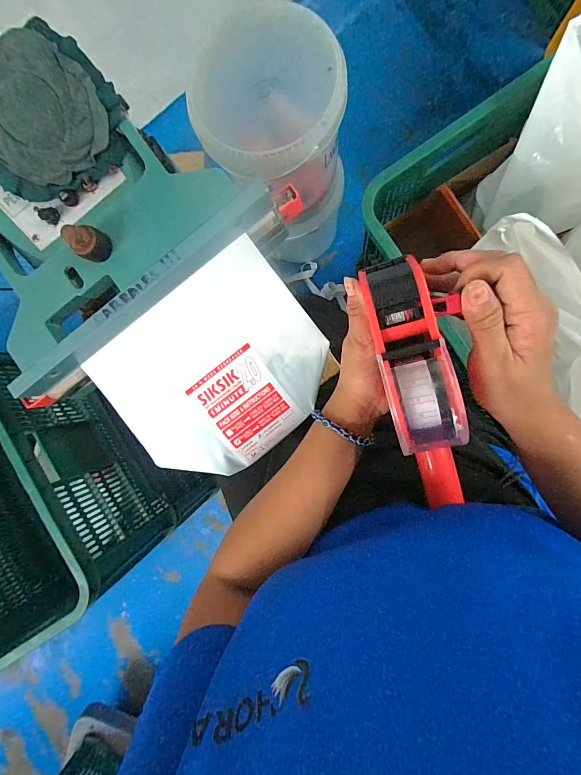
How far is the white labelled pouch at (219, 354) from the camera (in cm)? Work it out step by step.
Opposite edges: (136, 437), (300, 304)
Physical span ≈ 24.7 cm
Span in the image = √((300 - 136)² + (437 - 304)²) = 211 px
Focal length ≈ 350 px
Distance from the camera = focal length × physical span / span in the image = 350 × 24.7 / 211 = 41.0 cm
